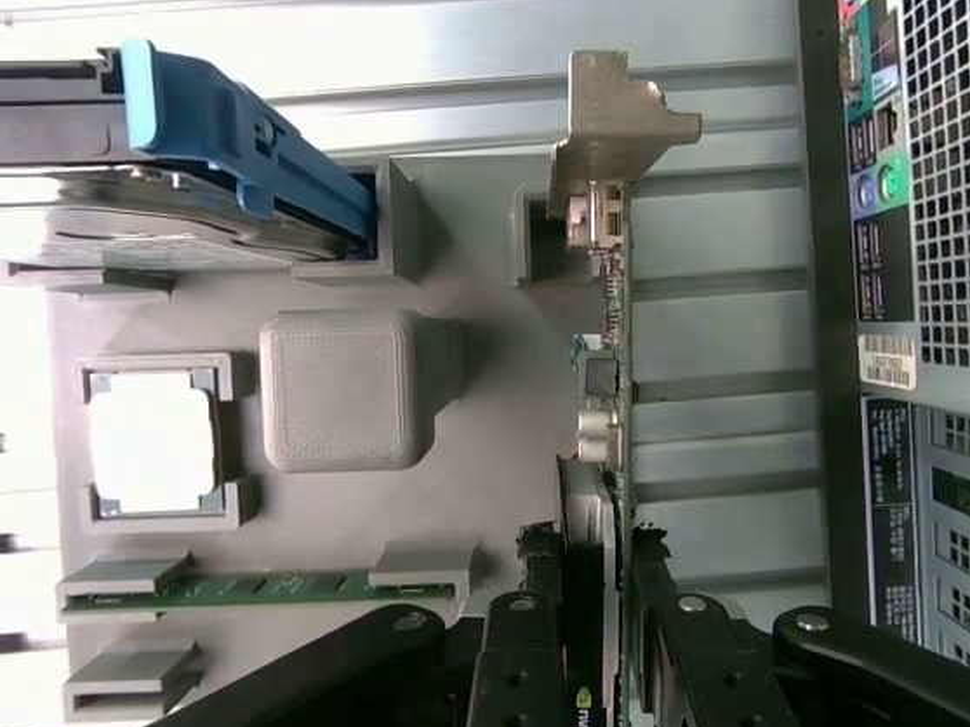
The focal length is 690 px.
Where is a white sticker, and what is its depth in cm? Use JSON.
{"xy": [887, 355], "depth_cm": 23.1}
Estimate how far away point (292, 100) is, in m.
0.261
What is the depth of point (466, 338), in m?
0.260
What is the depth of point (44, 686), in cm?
27.0
